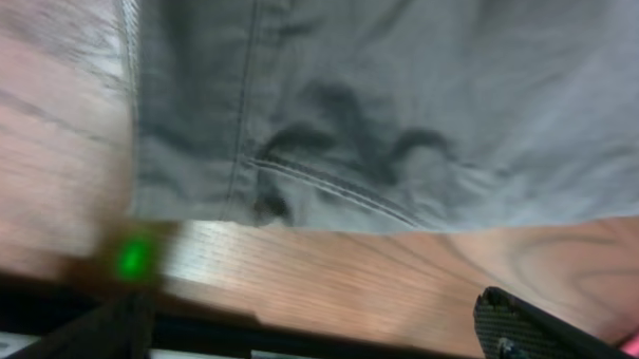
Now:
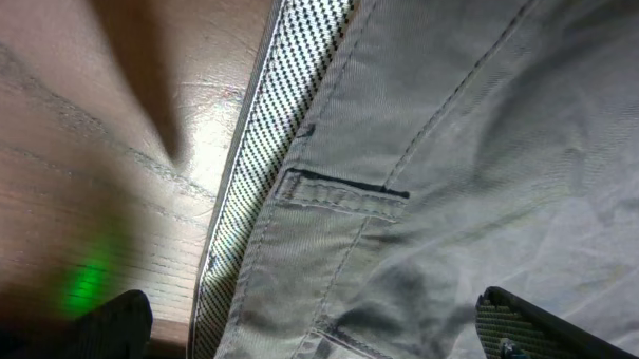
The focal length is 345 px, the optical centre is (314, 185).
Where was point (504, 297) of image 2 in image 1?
on the gripper
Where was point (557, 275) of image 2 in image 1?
[495, 244]
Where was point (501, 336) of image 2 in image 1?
on the gripper
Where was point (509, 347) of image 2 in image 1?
on the gripper
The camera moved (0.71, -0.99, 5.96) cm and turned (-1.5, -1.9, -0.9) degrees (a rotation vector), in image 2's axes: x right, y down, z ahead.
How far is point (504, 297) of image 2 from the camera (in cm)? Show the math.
Match in image 1: it moves with the camera, so can't triangulate
Estimated depth ≈ 8.5 cm
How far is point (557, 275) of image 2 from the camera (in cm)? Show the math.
Match in image 1: (495, 244)
Lens distortion: small
Without the rotation = (495, 244) rotated by (1.5, 1.9, 0.9) degrees = (508, 239)
Parallax in x = 508 - 557 = -49 px
Pixels from centre = 508 - 314 = 194 px
Depth = (focal length × move right - pixels from centre × move ahead) / parallax = (345 × 0.71 - 194 × 5.96) / (-49) = (244.95 - 1156.24) / (-49) = -911.29 / (-49) = 18.6 cm
